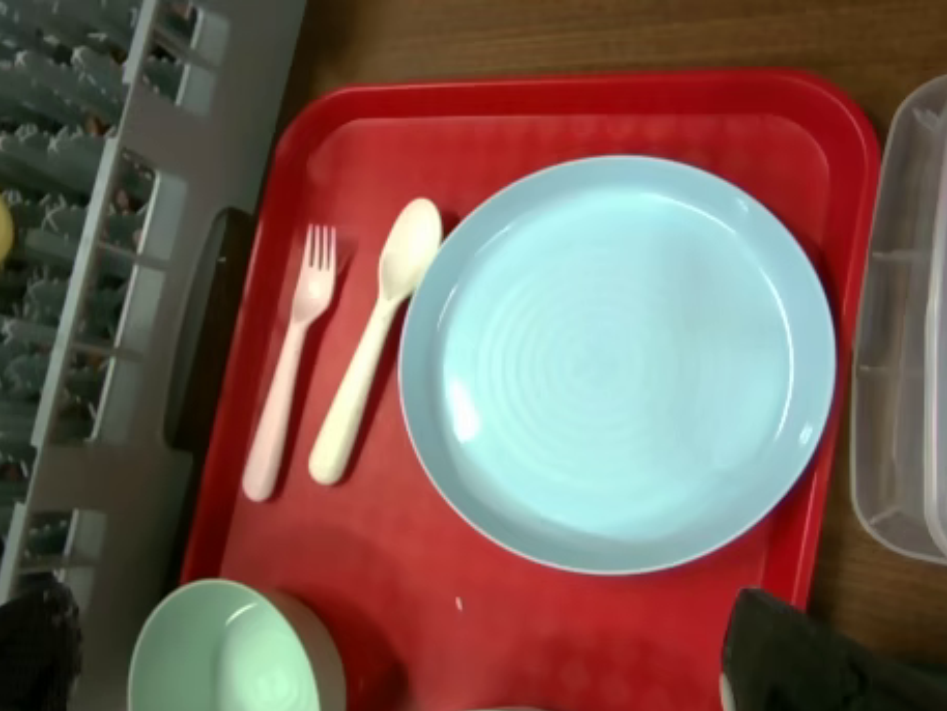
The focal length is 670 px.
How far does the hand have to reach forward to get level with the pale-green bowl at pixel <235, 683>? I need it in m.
About 0.190 m
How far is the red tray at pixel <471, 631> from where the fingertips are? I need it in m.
About 0.244 m
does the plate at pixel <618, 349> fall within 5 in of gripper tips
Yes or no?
No
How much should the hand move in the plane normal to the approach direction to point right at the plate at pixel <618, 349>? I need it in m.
0.096 m right, then 0.045 m down
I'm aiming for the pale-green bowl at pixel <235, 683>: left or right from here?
Left
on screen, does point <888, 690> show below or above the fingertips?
Below
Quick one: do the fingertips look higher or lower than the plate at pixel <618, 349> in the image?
Lower
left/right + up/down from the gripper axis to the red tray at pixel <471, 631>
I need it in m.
0.032 m right, then 0.174 m down
